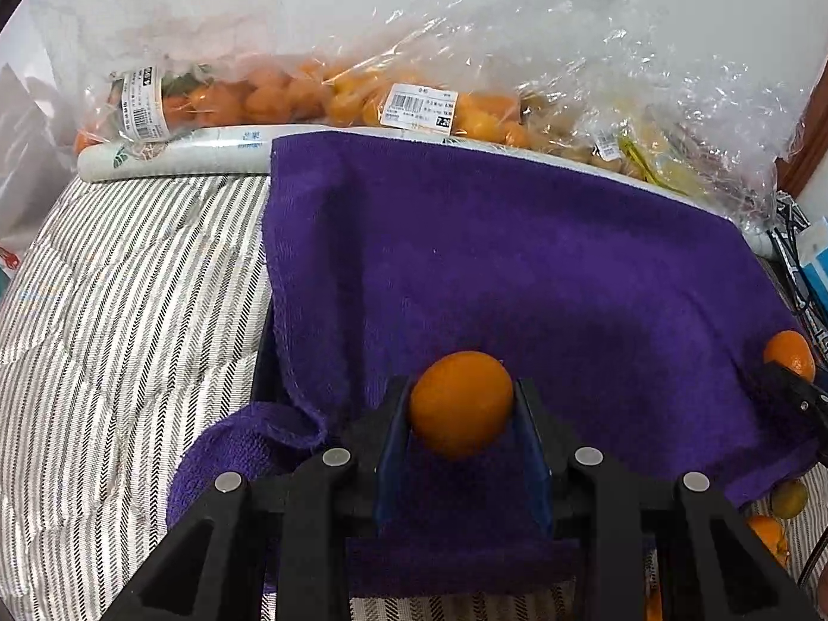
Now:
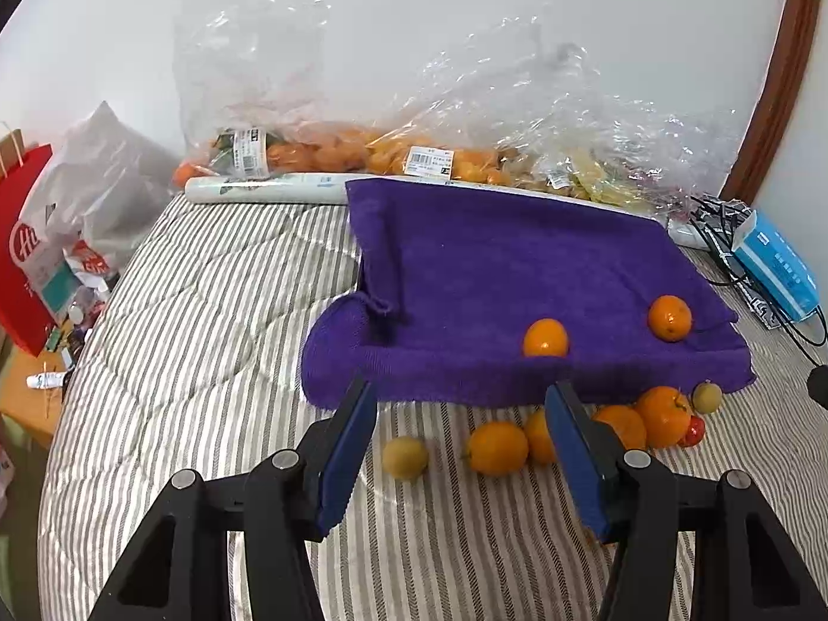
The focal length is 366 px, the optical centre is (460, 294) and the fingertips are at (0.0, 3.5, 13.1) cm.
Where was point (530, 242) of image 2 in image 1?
[570, 248]
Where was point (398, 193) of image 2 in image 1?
[363, 156]
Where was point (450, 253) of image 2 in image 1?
[446, 267]
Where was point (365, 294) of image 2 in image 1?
[268, 405]
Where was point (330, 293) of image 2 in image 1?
[232, 352]
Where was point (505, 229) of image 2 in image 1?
[533, 225]
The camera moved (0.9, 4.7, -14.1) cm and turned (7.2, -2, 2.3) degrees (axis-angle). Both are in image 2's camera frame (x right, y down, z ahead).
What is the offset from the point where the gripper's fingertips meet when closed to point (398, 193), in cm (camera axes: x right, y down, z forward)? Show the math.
Match in image 1: (363, 156)
Lens distortion: too large to triangulate
Depth ≈ 33.7 cm
Right of the camera ≈ -5.9 cm
Down from the camera ≈ -9.7 cm
From the fingertips = (right, down, depth) − fingertips = (-5.9, -9.7, 33.7) − (0.0, 3.5, 13.1) = (-5.9, -13.2, 20.6) cm
Is that point where the fingertips would close? no
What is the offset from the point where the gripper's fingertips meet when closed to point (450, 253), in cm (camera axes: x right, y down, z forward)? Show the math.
Match in image 1: (446, 267)
Lens distortion: small
With the camera's turn undone = (446, 267) rotated by (-7.2, 2, -2.3) degrees = (459, 313)
Shift in y = 313 − 253 = 60 px
Pixels from centre = 313 − 294 = 19 px
Depth = (focal length × move down − pixels from centre × move ahead) ÷ shift = (366 × 4.7 − 19 × (-14.1)) ÷ 60 = (1720.2 − (-267.9)) ÷ 60 = 1988.1 ÷ 60 = 33.1 cm
Right of the camera = (x − centre x) × depth ÷ focal length = (450 − 460) × 33.1 ÷ 366 = -0.9 cm
Down from the camera = (y − centre y) × depth ÷ focal length = (253 − 294) × 33.1 ÷ 366 = -3.7 cm
From the fingertips = (right, down, depth) − fingertips = (-0.9, -3.7, 33.1) − (0.0, 3.5, 13.1) = (-0.9, -7.2, 20.0) cm
Is that point where the fingertips would close? no
